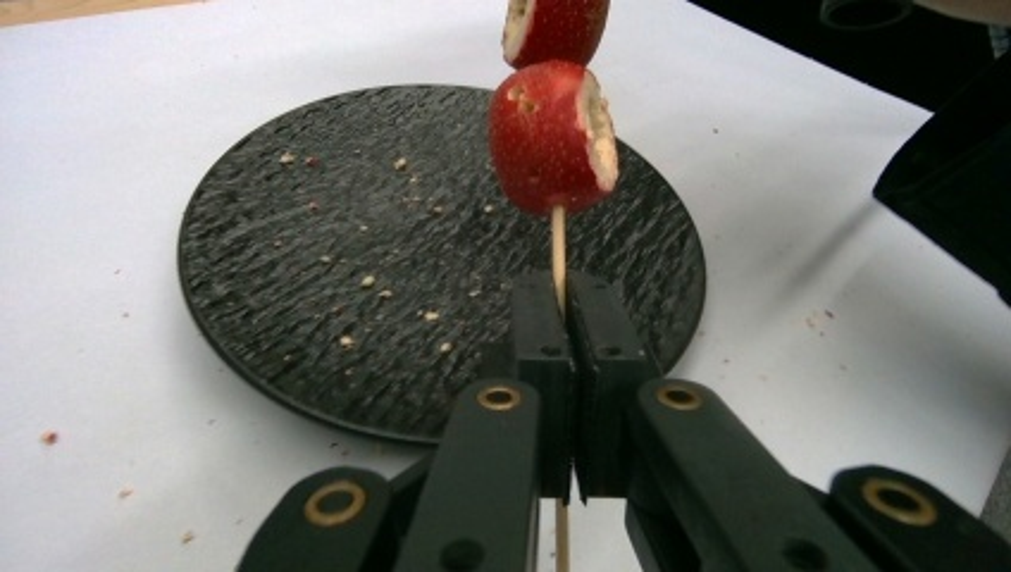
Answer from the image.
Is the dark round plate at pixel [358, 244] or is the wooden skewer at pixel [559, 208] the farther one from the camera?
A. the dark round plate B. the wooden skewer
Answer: A
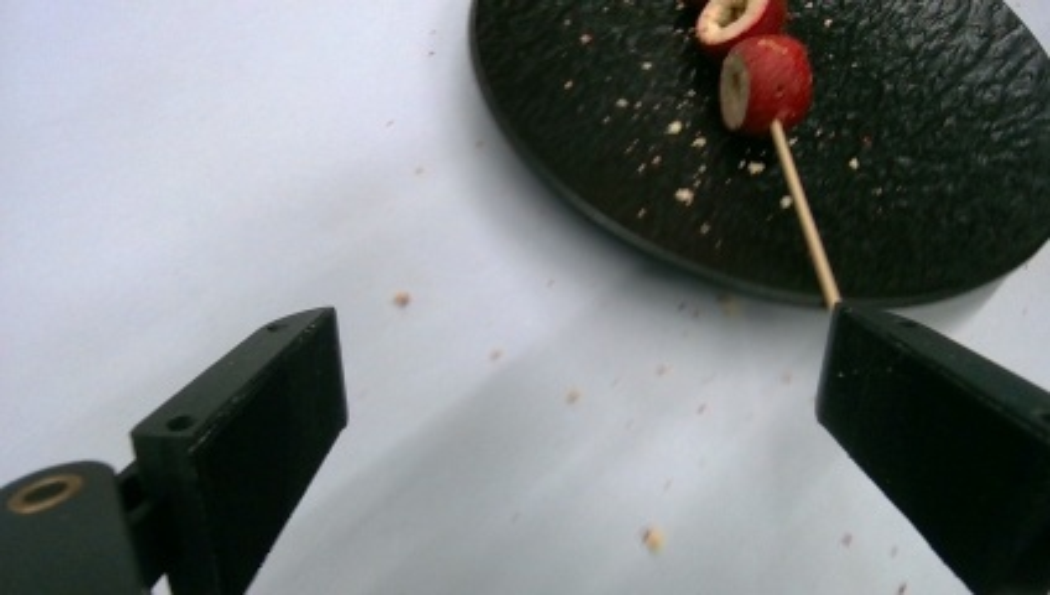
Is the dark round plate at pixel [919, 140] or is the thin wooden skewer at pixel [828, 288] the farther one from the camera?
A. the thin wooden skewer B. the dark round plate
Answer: B
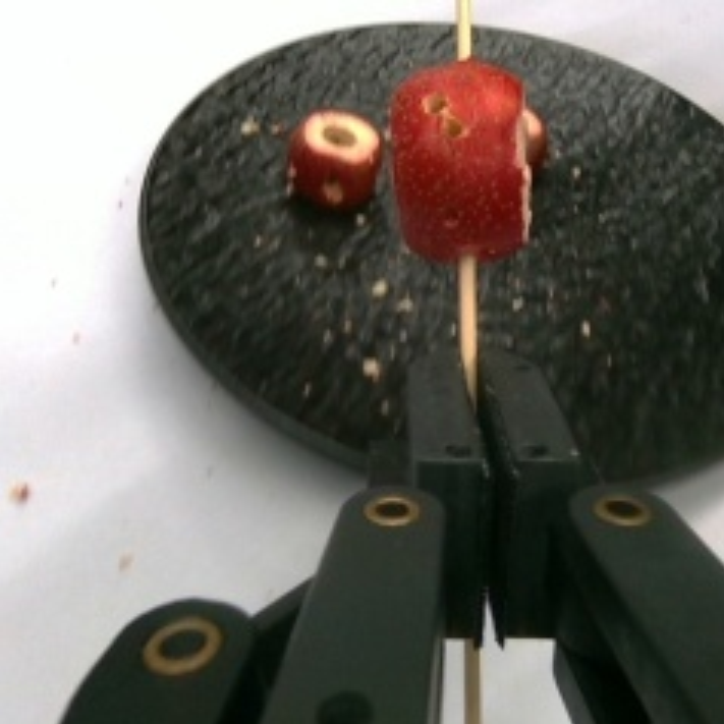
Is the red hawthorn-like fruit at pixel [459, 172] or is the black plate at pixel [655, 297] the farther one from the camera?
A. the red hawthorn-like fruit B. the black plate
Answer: B
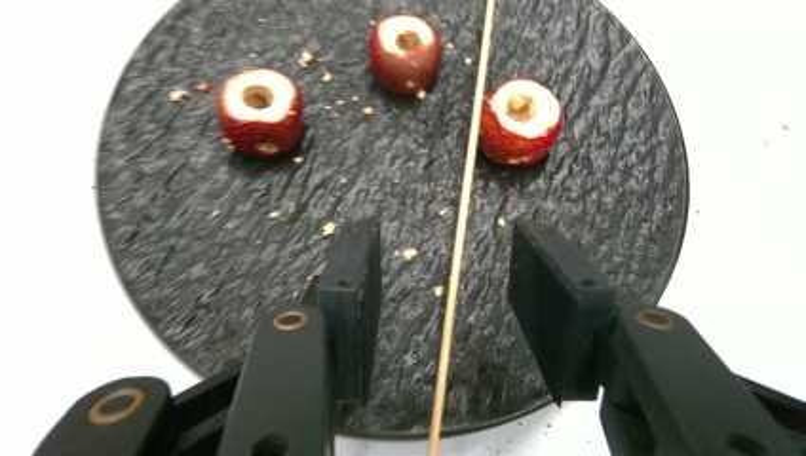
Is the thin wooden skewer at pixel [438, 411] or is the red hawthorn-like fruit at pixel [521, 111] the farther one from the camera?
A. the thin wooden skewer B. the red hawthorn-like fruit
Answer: B
